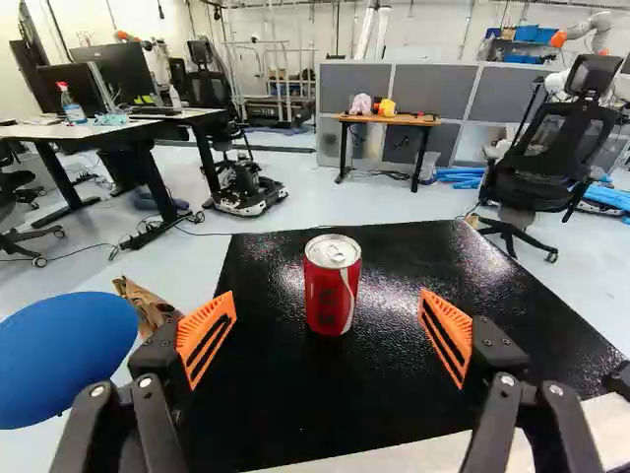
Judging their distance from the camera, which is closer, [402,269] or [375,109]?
[402,269]

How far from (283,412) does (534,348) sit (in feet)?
0.906

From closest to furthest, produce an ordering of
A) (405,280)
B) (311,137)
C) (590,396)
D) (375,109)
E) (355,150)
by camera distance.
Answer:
(590,396)
(405,280)
(375,109)
(355,150)
(311,137)

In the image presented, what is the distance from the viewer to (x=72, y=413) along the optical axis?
91 mm

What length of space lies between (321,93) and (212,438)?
10.525 ft

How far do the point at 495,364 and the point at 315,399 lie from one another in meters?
0.162

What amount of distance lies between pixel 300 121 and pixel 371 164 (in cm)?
297.3

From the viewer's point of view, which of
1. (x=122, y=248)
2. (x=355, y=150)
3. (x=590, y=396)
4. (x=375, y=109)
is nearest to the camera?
(x=590, y=396)

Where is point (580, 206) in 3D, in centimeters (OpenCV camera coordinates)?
(253.4, -40.3, 228.1)

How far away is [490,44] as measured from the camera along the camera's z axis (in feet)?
8.038

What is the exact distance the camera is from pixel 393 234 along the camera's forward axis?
44.7 cm

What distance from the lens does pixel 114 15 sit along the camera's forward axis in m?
5.047

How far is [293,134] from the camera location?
4771 mm

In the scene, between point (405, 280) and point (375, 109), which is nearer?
point (405, 280)

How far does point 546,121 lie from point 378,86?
1.784 meters

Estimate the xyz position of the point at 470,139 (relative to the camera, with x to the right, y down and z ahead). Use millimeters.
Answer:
(1666, -1237, 2692)

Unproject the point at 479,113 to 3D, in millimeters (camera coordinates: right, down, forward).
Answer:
(1675, -1444, 2526)

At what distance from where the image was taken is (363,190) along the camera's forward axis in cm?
262.5

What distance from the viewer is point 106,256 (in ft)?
5.358

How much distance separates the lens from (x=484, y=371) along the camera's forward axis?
0.364 feet

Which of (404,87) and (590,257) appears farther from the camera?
(404,87)

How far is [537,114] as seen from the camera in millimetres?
1255

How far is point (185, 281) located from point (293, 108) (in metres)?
4.690
